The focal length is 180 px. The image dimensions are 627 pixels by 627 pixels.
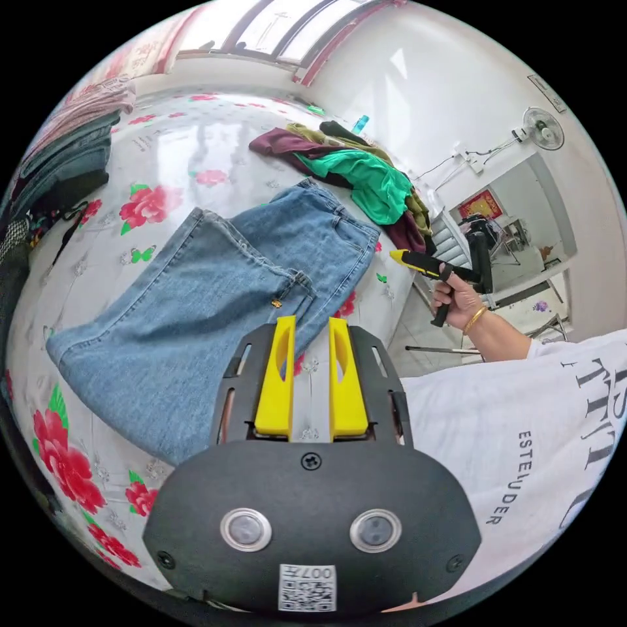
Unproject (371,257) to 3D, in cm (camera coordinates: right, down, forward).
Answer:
(13.6, -14.7, 41.2)

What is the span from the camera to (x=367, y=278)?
1.460 feet

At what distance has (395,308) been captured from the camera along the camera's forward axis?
0.47m

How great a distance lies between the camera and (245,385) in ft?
0.25

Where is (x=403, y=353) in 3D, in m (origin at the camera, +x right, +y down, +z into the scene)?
(0.973, 0.369, 1.854)

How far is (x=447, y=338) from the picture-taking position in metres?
2.28

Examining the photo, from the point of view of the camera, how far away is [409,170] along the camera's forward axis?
4.341 ft

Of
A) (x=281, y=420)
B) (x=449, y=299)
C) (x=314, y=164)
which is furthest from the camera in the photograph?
(x=314, y=164)

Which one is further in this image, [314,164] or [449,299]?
[314,164]

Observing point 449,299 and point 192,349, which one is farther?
point 449,299

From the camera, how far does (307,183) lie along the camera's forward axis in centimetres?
39.0

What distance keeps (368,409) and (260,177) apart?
0.57 m

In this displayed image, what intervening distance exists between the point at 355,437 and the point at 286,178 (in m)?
0.61

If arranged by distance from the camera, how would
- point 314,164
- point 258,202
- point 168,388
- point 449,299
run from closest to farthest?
point 168,388
point 449,299
point 258,202
point 314,164

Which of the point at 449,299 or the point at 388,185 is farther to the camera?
the point at 388,185

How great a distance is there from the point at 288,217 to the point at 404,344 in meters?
1.94

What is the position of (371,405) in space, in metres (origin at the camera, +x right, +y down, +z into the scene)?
(0.023, 0.036, 0.069)

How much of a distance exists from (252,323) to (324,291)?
0.14 meters

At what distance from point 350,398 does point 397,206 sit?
684mm

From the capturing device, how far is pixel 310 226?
0.37m

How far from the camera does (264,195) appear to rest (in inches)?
15.29

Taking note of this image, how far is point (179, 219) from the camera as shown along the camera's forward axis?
271mm

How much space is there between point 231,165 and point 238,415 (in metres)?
0.60
